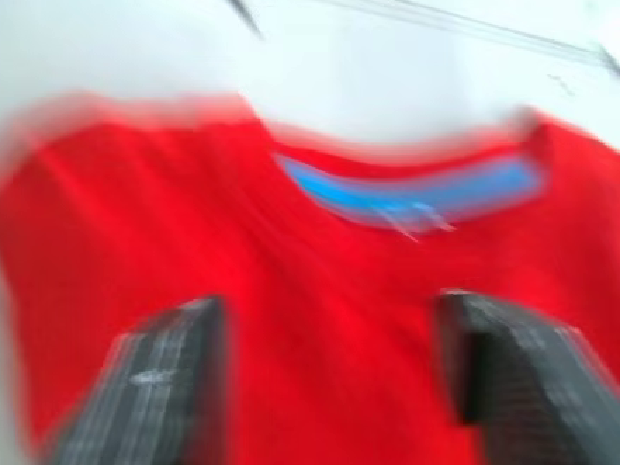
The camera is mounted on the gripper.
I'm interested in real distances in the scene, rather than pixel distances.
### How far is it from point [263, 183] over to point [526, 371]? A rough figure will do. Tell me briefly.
Somewhere around 121 millimeters.

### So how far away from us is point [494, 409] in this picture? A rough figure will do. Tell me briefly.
About 78 millimeters.

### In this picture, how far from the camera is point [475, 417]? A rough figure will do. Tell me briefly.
Maybe 84 millimeters.

